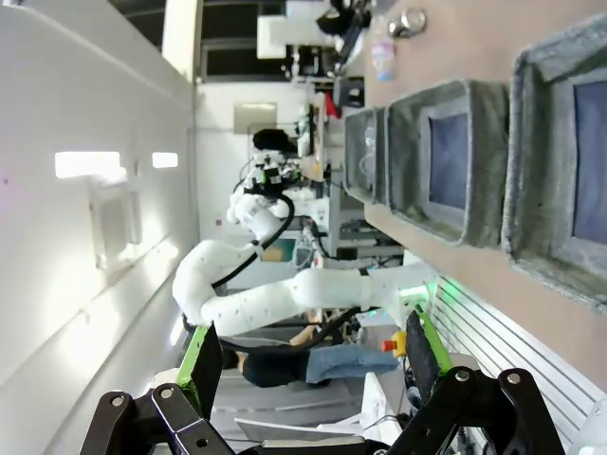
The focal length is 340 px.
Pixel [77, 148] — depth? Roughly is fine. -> 217 cm
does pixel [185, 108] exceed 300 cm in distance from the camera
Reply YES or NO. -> YES
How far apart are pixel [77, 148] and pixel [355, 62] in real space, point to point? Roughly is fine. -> 205 cm
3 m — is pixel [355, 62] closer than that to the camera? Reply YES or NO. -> YES
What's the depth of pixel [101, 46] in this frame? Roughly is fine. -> 236 cm
